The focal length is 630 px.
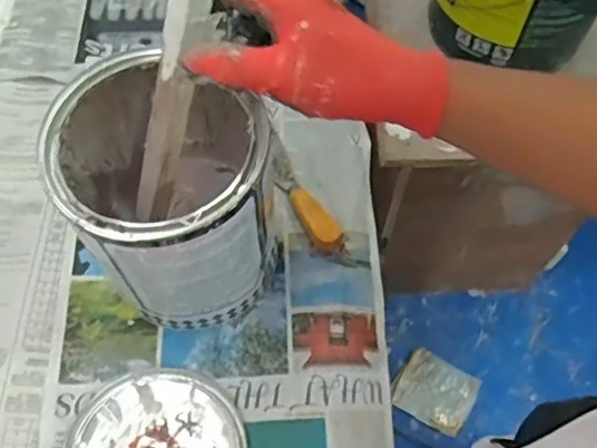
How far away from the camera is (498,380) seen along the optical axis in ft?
4.782

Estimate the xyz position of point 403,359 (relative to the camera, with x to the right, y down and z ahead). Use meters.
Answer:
(0.246, 0.316, 1.482)

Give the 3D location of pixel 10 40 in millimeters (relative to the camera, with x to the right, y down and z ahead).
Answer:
(-341, -217, 748)

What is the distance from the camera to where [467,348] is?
4.925ft

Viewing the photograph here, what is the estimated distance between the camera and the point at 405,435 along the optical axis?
4.530ft

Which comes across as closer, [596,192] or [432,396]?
[596,192]

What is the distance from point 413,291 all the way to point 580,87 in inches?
46.66

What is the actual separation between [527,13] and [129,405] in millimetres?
741

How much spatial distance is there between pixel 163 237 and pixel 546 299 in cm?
130.1

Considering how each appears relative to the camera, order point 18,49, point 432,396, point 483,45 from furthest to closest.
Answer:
point 432,396, point 483,45, point 18,49

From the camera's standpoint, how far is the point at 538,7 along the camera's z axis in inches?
34.90

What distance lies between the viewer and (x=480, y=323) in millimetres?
1519

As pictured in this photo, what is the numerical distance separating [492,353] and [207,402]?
1.084m

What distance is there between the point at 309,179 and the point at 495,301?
994 mm

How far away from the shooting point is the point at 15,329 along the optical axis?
597 millimetres

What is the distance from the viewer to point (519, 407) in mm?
1419

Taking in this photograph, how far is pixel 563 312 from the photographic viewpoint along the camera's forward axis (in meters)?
1.506

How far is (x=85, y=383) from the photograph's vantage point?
571 mm

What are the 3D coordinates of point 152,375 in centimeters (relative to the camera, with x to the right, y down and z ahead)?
(-13.2, 13.6, 56.9)

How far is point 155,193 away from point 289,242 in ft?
0.551

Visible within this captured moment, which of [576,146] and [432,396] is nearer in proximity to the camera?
[576,146]

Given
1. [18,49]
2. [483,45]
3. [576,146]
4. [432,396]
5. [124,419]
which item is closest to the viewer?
[576,146]

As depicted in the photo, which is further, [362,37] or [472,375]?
[472,375]
